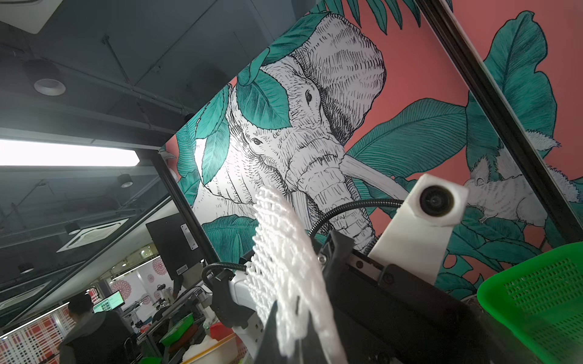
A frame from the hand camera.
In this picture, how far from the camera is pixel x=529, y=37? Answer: 42.1 cm
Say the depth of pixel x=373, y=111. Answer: 62.5 cm
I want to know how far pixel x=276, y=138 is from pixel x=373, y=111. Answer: 31.7 cm
